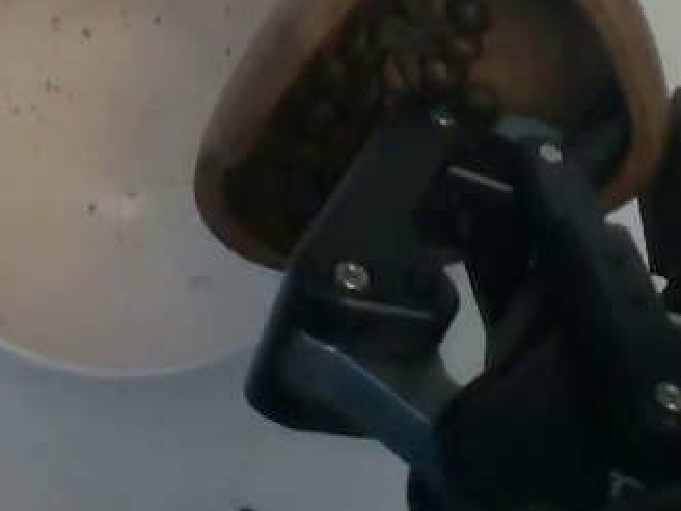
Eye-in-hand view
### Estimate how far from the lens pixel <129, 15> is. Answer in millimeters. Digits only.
362

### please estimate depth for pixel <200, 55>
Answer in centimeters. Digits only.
36.7

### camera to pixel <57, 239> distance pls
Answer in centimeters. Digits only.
37.6

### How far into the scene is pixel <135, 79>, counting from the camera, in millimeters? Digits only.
369

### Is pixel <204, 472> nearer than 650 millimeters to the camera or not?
Yes

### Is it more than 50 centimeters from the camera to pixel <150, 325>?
No

